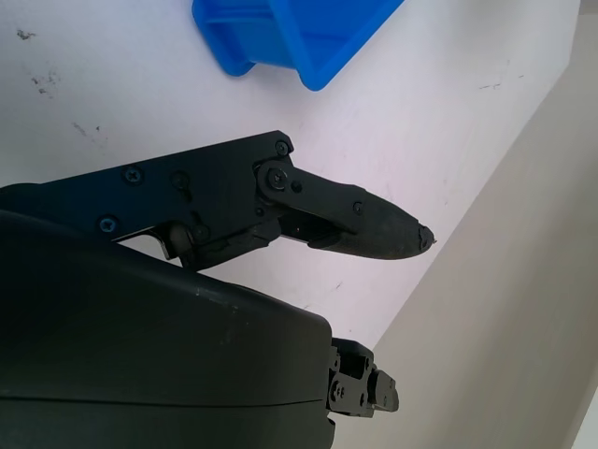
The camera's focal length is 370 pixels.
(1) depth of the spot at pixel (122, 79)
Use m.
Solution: 0.184m
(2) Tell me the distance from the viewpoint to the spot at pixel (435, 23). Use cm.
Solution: 37.0cm
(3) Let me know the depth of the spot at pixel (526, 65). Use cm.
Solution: 59.7cm
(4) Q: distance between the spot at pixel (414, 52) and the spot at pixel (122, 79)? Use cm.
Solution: 28.2cm
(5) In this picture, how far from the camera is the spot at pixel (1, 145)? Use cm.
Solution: 15.9cm
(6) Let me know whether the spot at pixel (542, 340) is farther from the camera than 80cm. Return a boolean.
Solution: false
